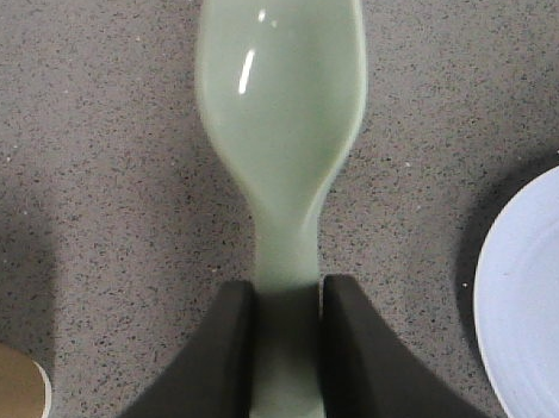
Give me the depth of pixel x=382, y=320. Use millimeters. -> Estimated at 98 mm.
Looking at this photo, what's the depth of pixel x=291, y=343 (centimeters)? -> 10.9 cm or so.
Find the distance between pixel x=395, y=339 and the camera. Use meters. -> Close to 0.094 m.
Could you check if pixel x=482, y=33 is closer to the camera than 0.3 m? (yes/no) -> no
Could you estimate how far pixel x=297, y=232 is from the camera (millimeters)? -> Close to 114 mm.
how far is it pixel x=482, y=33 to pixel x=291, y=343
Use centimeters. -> 41.5 cm or so.
